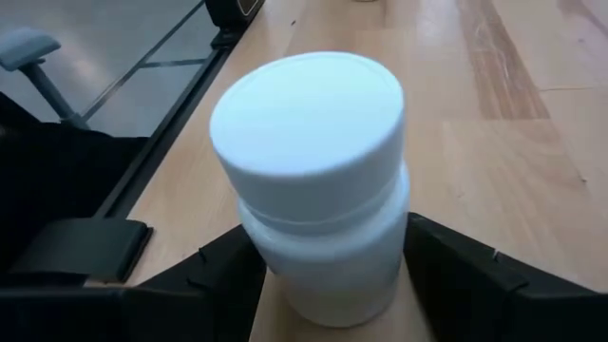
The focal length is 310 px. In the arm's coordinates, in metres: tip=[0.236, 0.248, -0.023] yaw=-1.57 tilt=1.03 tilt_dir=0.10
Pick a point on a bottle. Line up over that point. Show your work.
Bottle: at (318, 185)
Going straight down, the gripper lands at: (334, 224)
Error right in the image ≈ 0.002 m
Error up in the image ≈ -0.026 m (measured in the arm's xy plane; from this camera angle, the point appears above the landing spot)
Image right, in the arm's axes = (cos(yaw), sin(yaw)) = (cos(-1.57), sin(-1.57)) = (0.001, -1.000)
Image up, in the arm's axes = (-sin(yaw), cos(yaw)) = (1.000, 0.001)
Move = error right × image right + error up × image up = 0.002 × (0.001, -1.000) + (-0.026) × (1.000, 0.001) = (-0.026, -0.002) m
Goal = tip + move = (0.236, 0.248) + (-0.026, -0.002) = (0.210, 0.246) m
Distance to move = √((-0.026)² + (-0.002)²) = 0.026 m
Lined up before moving (within 0.02 m)? 0.026 ≥ 0.02, so no
